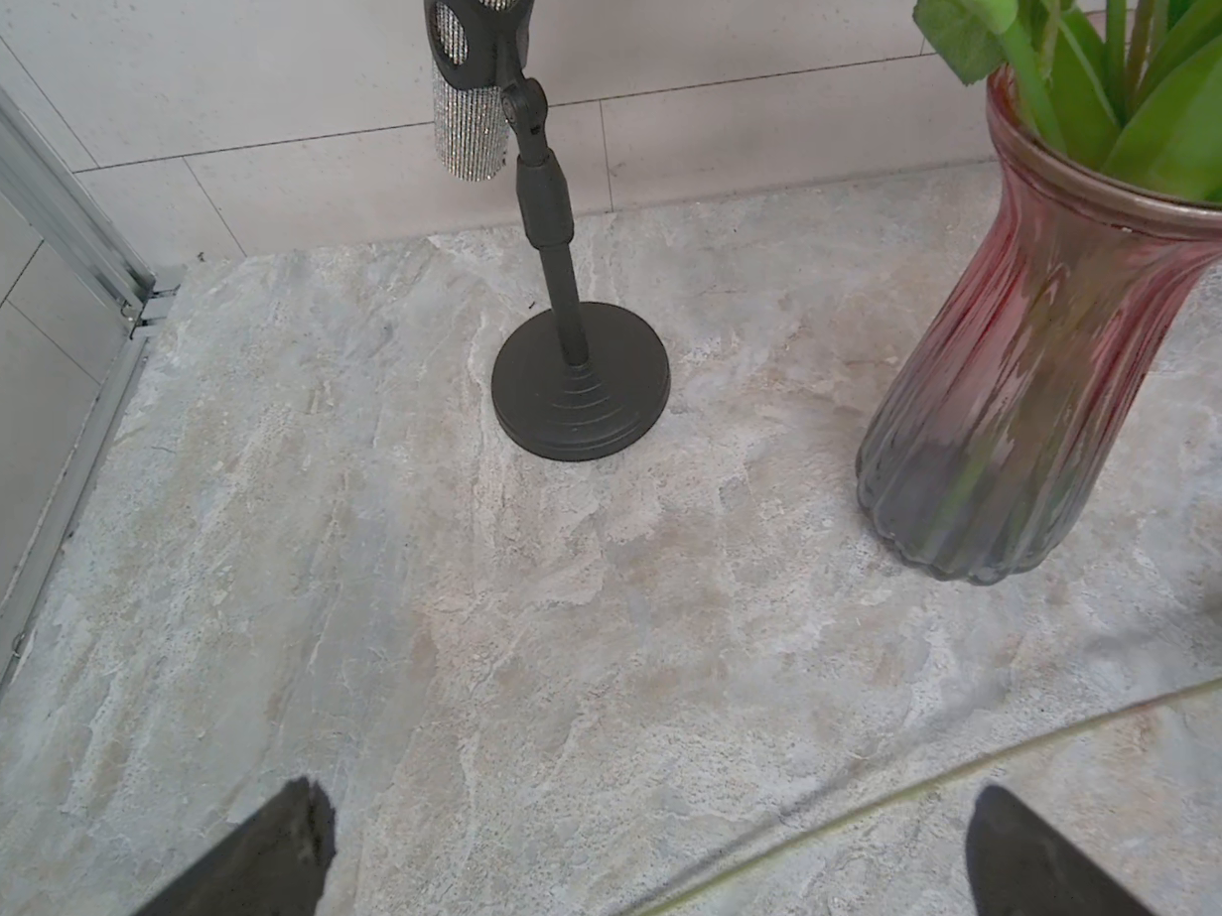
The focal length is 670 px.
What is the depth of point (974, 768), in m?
0.292
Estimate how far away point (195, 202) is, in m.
0.503
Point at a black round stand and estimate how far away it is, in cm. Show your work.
Pixel: (576, 413)
Edges: (493, 403), (668, 362)
Span in pixels = √((668 - 493)² + (403 - 362)²) = 180 px
True span ≈ 11.0 cm
Distance = focal length · true span / span in pixels = 670 · 11.0 / 180 = 40.9 cm
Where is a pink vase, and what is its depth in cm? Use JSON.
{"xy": [1019, 380], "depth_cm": 25.3}
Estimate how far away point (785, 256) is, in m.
0.479
